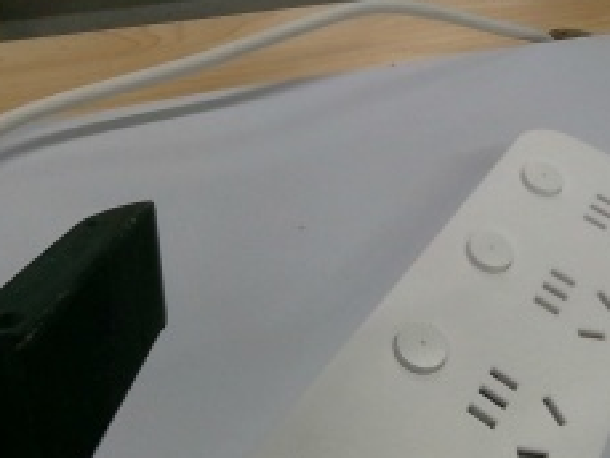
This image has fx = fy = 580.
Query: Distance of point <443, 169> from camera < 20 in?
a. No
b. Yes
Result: b
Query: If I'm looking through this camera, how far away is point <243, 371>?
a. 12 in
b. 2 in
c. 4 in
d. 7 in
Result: d
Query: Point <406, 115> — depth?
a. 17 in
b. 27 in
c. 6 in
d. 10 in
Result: d
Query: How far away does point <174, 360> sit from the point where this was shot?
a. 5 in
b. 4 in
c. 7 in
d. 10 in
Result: c
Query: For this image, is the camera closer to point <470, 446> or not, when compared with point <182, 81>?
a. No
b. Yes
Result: b
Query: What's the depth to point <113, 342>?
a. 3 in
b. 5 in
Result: a
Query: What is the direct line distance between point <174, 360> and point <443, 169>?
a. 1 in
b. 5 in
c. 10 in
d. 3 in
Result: b
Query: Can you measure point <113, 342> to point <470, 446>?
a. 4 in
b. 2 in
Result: a
